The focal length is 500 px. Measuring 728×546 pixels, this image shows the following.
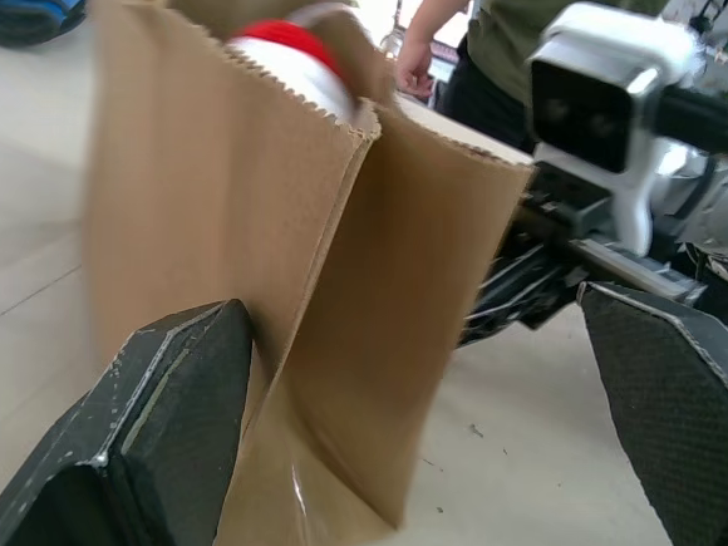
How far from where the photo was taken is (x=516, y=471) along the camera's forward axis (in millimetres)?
220

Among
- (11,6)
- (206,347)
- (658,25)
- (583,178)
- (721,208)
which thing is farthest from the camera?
(11,6)

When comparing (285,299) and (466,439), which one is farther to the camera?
(466,439)

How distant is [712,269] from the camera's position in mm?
277

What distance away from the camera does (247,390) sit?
0.091 m

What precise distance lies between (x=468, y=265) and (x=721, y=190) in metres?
0.212

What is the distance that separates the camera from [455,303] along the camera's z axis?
98 millimetres

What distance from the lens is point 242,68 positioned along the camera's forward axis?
3.45 inches

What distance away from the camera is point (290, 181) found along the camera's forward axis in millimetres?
83

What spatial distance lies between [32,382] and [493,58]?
95.0cm

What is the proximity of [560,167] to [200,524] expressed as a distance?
6.76 inches

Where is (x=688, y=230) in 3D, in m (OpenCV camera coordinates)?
(0.164, -0.022, 0.251)

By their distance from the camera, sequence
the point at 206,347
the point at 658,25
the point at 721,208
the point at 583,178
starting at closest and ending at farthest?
the point at 206,347, the point at 658,25, the point at 583,178, the point at 721,208

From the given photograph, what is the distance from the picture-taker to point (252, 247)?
3.70 inches

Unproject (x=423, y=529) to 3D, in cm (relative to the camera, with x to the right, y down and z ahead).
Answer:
(2.2, 9.4, 18.0)

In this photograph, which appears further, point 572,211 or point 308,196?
point 572,211

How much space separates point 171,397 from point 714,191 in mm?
265

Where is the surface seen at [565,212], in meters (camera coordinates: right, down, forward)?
(0.068, -0.021, 0.169)

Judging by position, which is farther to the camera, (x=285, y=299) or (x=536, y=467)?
(x=536, y=467)

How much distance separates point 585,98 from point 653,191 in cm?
9.3

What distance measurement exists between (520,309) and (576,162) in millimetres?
57

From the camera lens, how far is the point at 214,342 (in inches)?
3.04

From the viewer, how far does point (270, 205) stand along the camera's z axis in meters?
0.088
